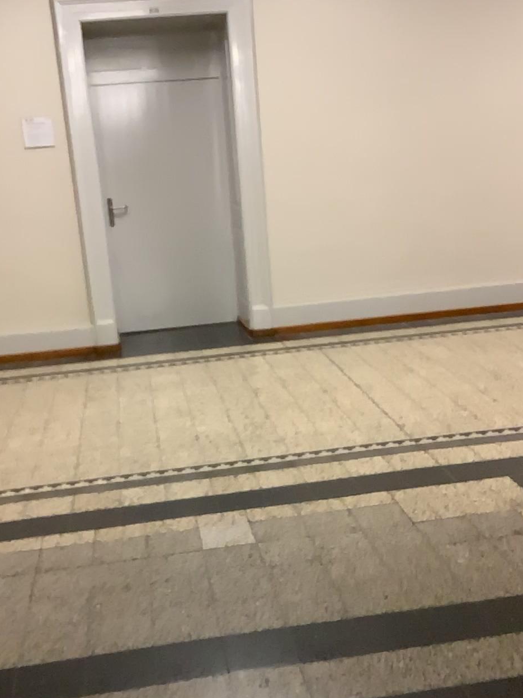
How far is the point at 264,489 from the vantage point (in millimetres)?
3862

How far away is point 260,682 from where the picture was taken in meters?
2.47

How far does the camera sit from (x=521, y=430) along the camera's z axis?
432 centimetres

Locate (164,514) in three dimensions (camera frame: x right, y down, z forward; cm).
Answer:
(-40, 68, 367)

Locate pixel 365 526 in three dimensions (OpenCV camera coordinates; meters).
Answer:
(0.40, 0.68, 3.41)

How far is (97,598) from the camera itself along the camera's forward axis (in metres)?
2.99

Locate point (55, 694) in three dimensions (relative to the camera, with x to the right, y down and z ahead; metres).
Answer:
(-0.57, 0.96, 2.47)

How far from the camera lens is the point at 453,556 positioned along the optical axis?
10.2 ft

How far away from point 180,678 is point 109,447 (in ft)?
6.95

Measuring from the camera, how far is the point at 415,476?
12.7ft

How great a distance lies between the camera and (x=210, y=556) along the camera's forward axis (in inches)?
128

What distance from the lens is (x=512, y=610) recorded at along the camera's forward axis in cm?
275

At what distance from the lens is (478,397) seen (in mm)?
4903
